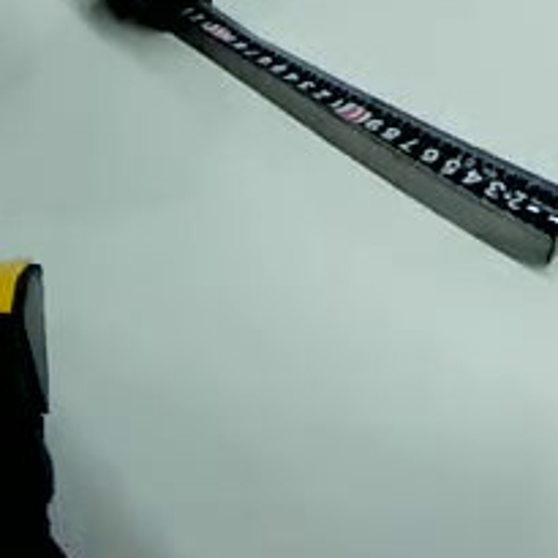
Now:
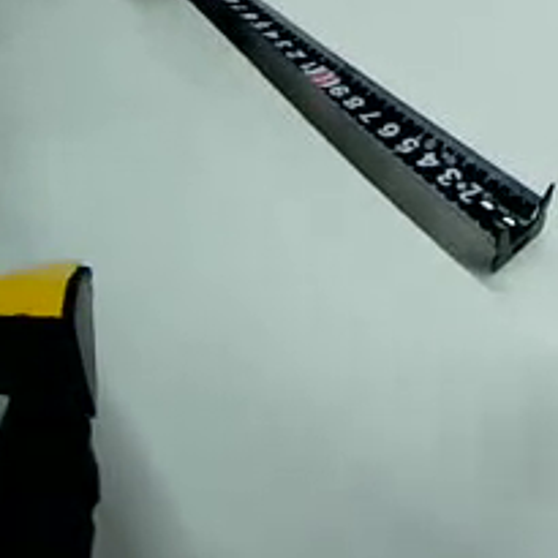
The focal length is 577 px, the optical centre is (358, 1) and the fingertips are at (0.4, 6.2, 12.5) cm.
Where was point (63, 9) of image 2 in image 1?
[57, 65]
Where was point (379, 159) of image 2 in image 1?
[425, 181]
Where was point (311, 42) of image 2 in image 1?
[333, 80]
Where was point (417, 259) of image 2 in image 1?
[469, 263]
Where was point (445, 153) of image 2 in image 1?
[485, 169]
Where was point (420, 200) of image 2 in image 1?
[469, 211]
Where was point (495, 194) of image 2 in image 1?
[539, 198]
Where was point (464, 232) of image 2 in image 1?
[515, 234]
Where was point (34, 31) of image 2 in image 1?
[28, 89]
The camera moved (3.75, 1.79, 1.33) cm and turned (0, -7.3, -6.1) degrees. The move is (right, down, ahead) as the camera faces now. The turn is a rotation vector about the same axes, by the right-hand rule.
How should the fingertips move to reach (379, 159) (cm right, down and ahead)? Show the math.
Same point in image 1: (425, 181)
Lens distortion: small
Without the rotation = (425, 181) rotated by (0, 7.3, 6.1) degrees = (481, 195)
Disparity in x = 481 - 379 = 102 px
Pixels from centre = 481 - 358 = 123 px
Depth = (focal length * move right - pixels from centre * move ahead) / disparity = (577 * 3.75 - 123 * 1.33) / 102 = (2163.75 - 163.59) / 102 = 2000.16 / 102 = 19.6 cm
Right of the camera = (x - centre x) * depth / focal length = (379 - 358) * 19.6 / 577 = 0.7 cm
Down from the camera = (y - centre y) * depth / focal length = (159 - 1) * 19.6 / 577 = 5.4 cm
From the fingertips = (right, down, depth) - fingertips = (0.7, 5.4, 19.6) - (0.4, 6.2, 12.5) = (0.3, -0.8, 7.1) cm
Between the fingers? no
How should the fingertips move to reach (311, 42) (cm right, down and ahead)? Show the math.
Same point in image 1: (333, 80)
Lens distortion: small
Without the rotation = (333, 80) rotated by (0, 7.3, 6.1) degrees = (398, 81)
Disparity in x = 398 - 311 = 87 px
Pixels from centre = 398 - 358 = 40 px
Depth = (focal length * move right - pixels from centre * move ahead) / disparity = (577 * 3.75 - 40 * 1.33) / 87 = (2163.75 - 53.2) / 87 = 2110.55 / 87 = 24.3 cm
Right of the camera = (x - centre x) * depth / focal length = (311 - 358) * 24.3 / 577 = -2.0 cm
Down from the camera = (y - centre y) * depth / focal length = (42 - 1) * 24.3 / 577 = 1.7 cm
From the fingertips = (right, down, depth) - fingertips = (-2.0, 1.7, 24.3) - (0.4, 6.2, 12.5) = (-2.4, -4.5, 11.8) cm
Between the fingers? no
